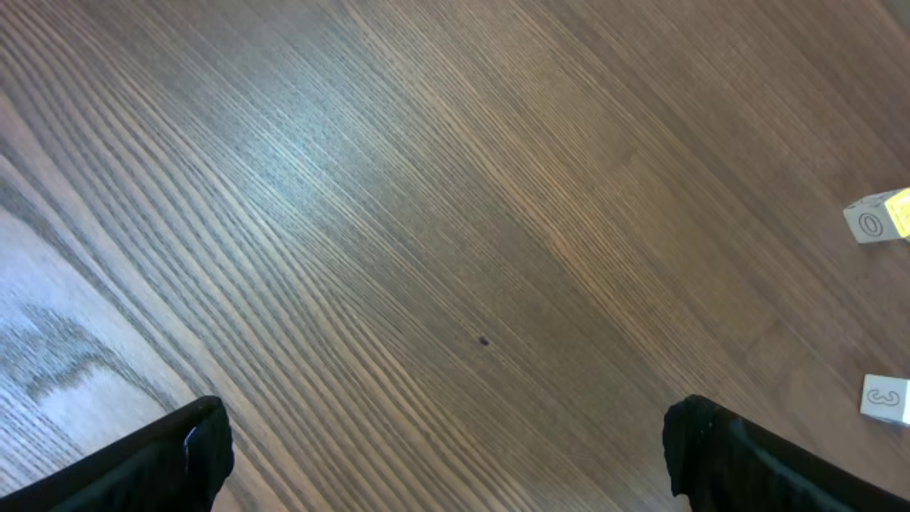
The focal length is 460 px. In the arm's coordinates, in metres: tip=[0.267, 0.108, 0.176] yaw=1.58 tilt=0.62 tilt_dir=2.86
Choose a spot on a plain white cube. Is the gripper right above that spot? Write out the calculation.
Plain white cube: pixel (883, 406)
Where the gripper would land: (391, 353)
Error right in the image ~ 0.355 m
Error up in the image ~ -0.040 m
Image right, in the arm's axes = (cos(yaw), sin(yaw)) = (cos(1.58), sin(1.58)) = (-0.009, 1.000)
Image up, in the arm's axes = (-sin(yaw), cos(yaw)) = (-1.000, -0.009)
Move = error right * image right + error up * image up = 0.355 * (-0.009, 1.000) + (-0.040) * (-1.000, -0.009) = (0.037, 0.355) m
Goal = tip + move = (0.267, 0.108) + (0.037, 0.355) = (0.304, 0.463) m
Length of the move = sqrt(0.037**2 + 0.355**2) = 0.357 m
Lined up (within 0.02 m)? 0.357 >= 0.02, so no
